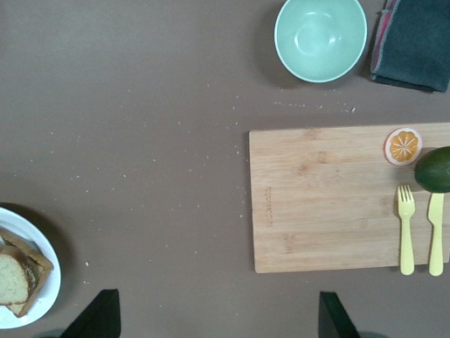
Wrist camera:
> Is the fork further left than the gripper is? (Y/N)
N
> Is the green bowl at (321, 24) inside 30 centimetres of the manipulator's finger tips? (Y/N)
N
> Give the horizontal offset in the image from the fingertips to the wooden cutting board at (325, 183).
I'd say 13.9 centimetres right.
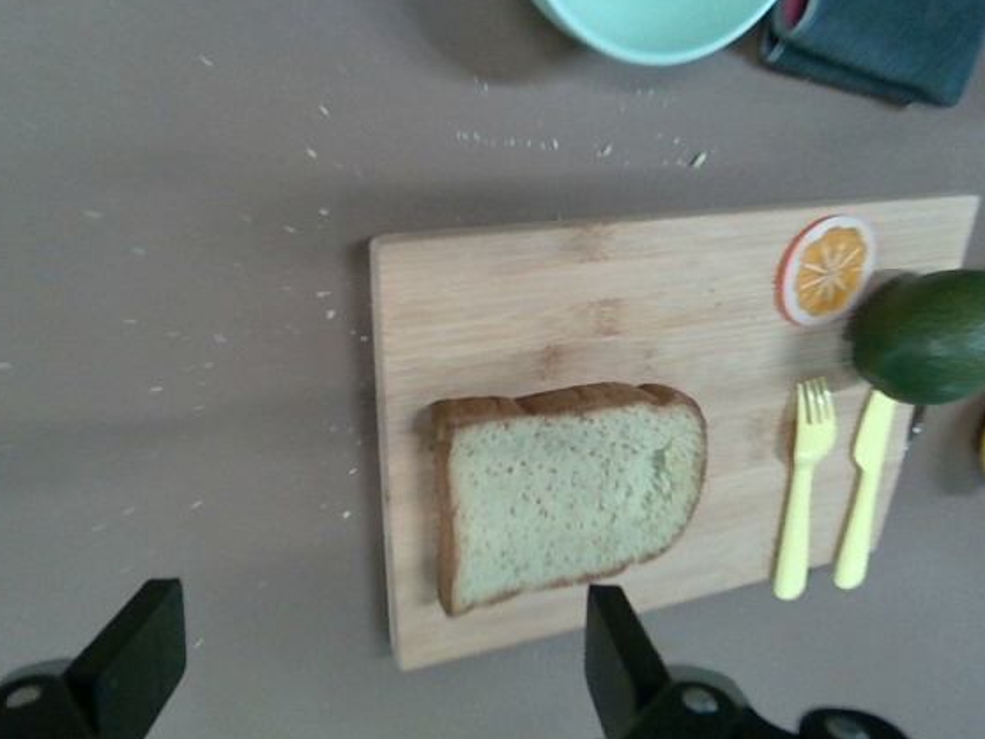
> Is the wooden cutting board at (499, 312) further left than the gripper is? (Y/N)
N
> Is the slice at (570, 485) inside 38 centimetres of the manipulator's finger tips? (Y/N)
Y
> Give the horizontal offset in the image from the fingertips to the fork at (814, 441).
I'd say 22.4 centimetres right.
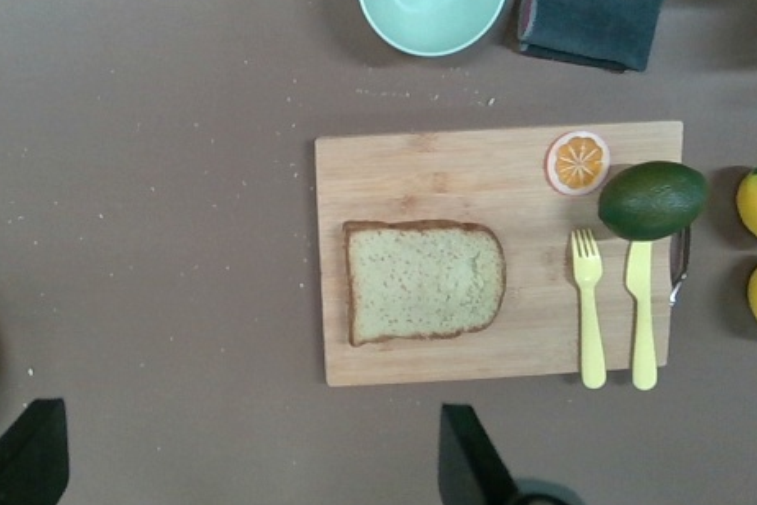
> Is the slice at (425, 279) further left than the gripper is? (Y/N)
N
> Is the wooden cutting board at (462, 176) inside 30 centimetres of the manipulator's finger tips? (Y/N)
N
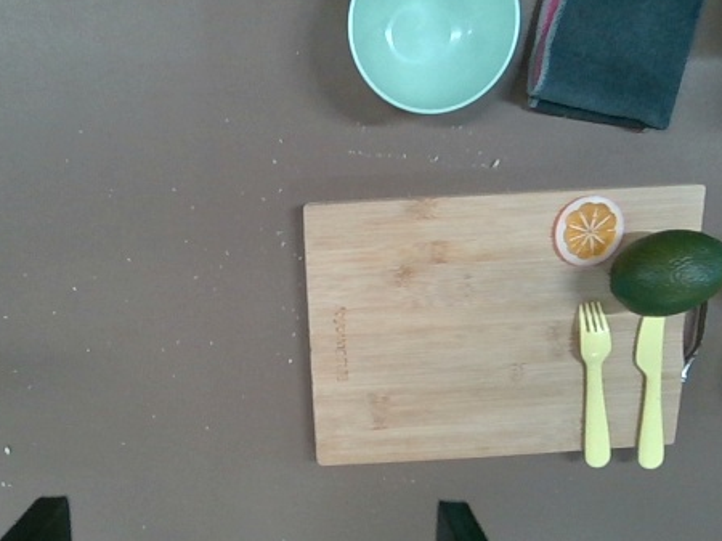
> Is the green bowl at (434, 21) further left than the gripper is? (Y/N)
N
> Is the fork at (594, 334) inside 98 centimetres of the manipulator's finger tips? (Y/N)
Y
